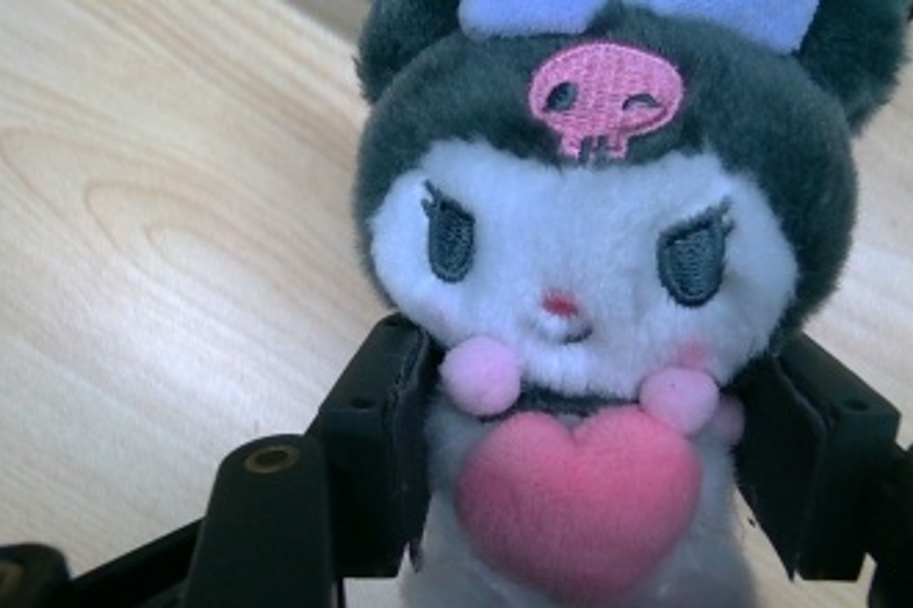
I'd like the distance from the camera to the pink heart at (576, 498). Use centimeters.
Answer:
7.1 cm
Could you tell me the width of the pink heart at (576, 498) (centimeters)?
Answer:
2.6 cm
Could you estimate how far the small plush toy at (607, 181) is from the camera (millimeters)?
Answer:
67 mm
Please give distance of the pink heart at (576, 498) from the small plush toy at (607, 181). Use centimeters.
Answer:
3.7 cm
